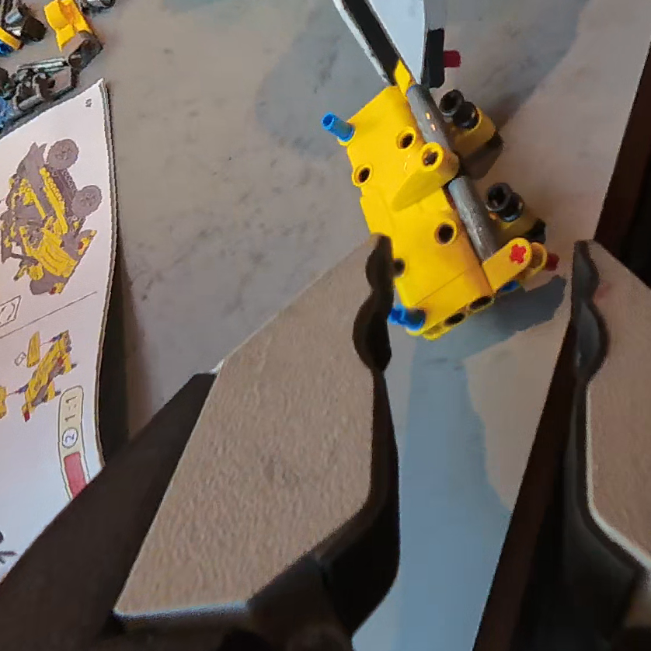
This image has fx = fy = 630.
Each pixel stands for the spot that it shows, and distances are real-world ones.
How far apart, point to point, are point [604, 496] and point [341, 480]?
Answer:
3.2 cm
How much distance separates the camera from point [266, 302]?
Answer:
20.9 cm
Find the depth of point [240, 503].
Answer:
7.9 cm
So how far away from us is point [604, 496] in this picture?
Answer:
6.9 cm
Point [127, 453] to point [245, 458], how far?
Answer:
1.5 cm
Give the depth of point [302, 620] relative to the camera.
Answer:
7.0 cm
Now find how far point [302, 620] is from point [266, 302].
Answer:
14.5 cm
